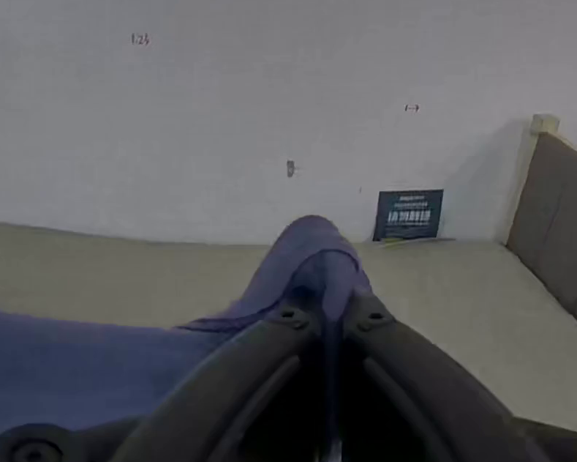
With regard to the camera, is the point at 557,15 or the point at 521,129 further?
the point at 521,129

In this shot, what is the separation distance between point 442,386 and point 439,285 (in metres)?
0.876

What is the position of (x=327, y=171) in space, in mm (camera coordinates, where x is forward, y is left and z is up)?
(962, -92, 137)

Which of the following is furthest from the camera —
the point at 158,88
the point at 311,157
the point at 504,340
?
the point at 311,157

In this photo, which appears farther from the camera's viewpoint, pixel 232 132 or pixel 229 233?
pixel 229 233

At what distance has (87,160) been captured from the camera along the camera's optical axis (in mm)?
909

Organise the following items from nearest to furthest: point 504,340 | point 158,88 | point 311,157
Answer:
1. point 504,340
2. point 158,88
3. point 311,157

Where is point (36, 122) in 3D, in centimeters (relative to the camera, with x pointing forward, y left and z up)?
(85.1, 59.8, 21.2)

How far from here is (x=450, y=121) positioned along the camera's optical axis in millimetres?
907

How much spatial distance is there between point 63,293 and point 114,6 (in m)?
0.599

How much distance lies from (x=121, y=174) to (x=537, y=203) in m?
0.988

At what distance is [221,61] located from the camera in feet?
2.629

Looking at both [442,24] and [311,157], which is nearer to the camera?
[442,24]

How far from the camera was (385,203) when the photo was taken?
1.022 m

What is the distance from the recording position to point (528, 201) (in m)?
0.914

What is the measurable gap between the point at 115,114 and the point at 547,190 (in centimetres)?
99.8

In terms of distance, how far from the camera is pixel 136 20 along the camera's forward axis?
74.1 cm

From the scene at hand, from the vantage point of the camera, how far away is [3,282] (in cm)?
78.9

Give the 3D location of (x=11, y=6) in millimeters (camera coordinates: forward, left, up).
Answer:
(697, 635, 434)

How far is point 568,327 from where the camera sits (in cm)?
70.7

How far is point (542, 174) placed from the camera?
85.8cm

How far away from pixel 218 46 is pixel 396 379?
828 millimetres

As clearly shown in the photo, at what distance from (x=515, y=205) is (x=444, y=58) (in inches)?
17.19
